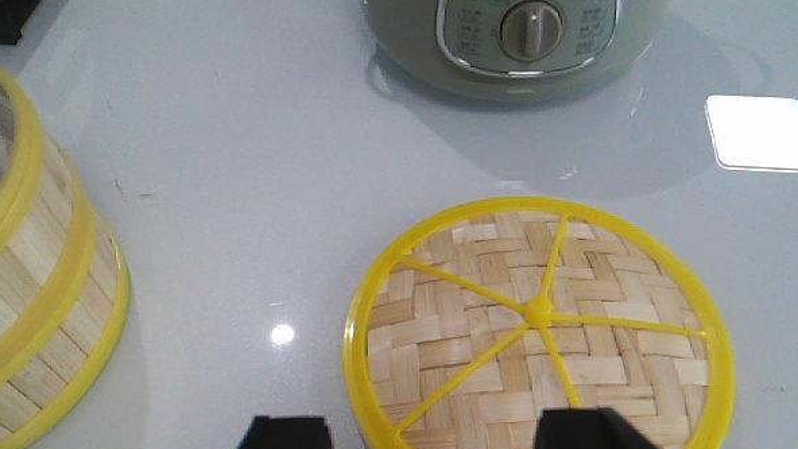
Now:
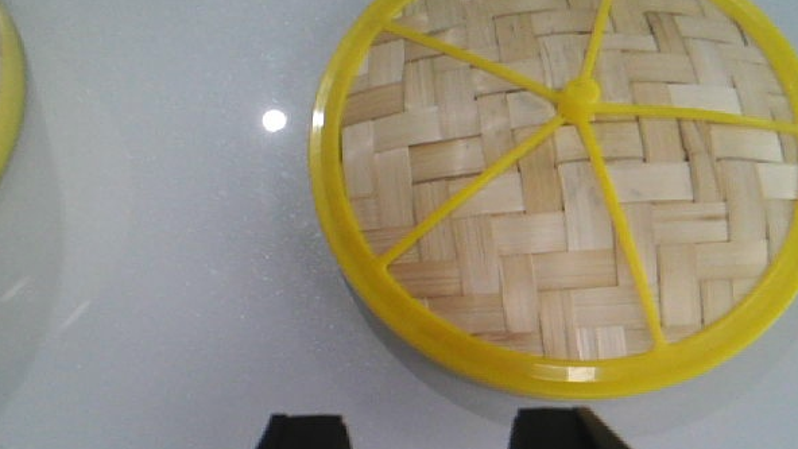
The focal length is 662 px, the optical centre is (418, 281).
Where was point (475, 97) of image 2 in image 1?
[465, 309]
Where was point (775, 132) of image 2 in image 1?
[686, 336]
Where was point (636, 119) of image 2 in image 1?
[581, 325]
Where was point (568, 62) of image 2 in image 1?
[531, 286]
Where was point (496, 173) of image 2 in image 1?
[481, 362]
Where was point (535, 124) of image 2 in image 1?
[509, 328]
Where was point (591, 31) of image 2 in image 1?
[546, 265]
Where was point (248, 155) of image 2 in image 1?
[294, 351]
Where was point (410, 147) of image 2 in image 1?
[418, 344]
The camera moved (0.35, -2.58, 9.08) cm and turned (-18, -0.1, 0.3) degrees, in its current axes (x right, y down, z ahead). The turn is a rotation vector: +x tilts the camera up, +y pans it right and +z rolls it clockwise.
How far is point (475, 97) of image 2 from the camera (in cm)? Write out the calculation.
In image 1: (465, 309)
Lens distortion: small
With the camera's turn undone = (465, 309) rotated by (18, 0.1, -0.3) degrees = (468, 96)
Parallax in x = 468 − 475 = -7 px, too small to triangulate
Depth ≈ 27.7 cm
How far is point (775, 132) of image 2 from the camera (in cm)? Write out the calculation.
In image 1: (686, 336)
Lens distortion: small
With the camera's turn undone = (686, 336) rotated by (18, 0.1, -0.3) degrees = (694, 124)
Parallax in x = 694 − 775 = -81 px
Pixels from centre = 694 − 418 = 276 px
Depth = (focal length × move right − pixels from centre × move ahead) ÷ parallax = (662 × 0.35 − 276 × 9.08) ÷ (-81) = (231.7 − 2506.08) ÷ (-81) = -2274.38 ÷ (-81) = 28.1 cm
